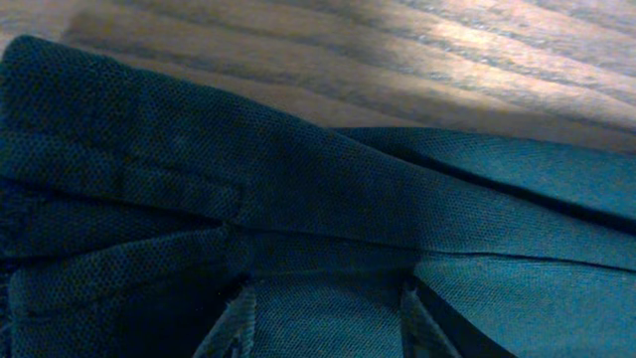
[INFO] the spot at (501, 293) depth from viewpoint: 4 inches
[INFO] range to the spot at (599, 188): 5 inches
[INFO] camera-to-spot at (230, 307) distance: 3 inches
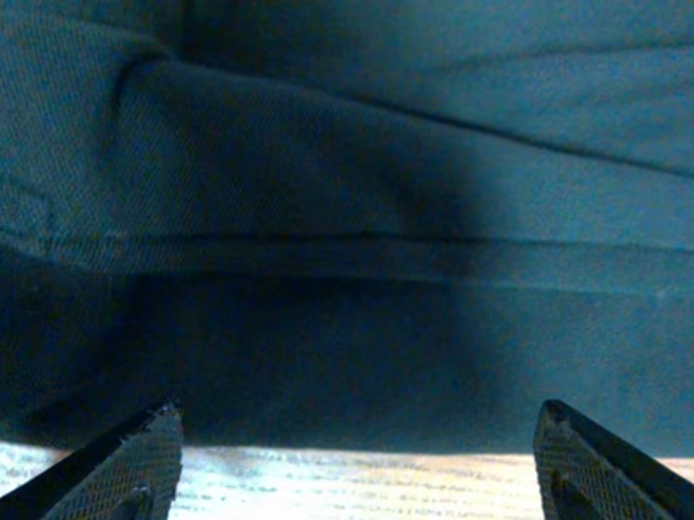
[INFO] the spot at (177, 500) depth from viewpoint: 4 inches
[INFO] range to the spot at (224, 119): 4 inches
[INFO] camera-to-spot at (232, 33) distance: 5 inches
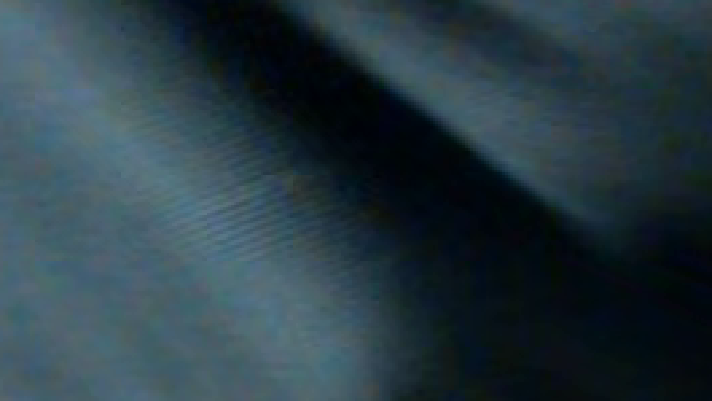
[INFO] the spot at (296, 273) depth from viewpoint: 5 inches
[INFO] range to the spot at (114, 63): 5 inches
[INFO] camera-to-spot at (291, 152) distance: 5 inches
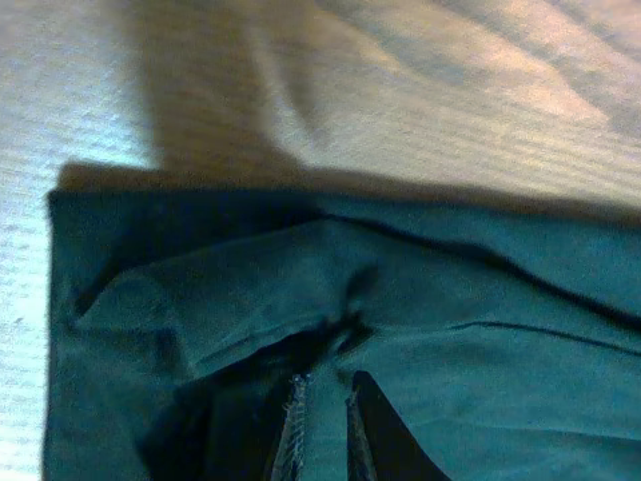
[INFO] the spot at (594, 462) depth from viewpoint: 9 inches
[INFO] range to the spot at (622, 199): 7 inches
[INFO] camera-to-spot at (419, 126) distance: 6 inches
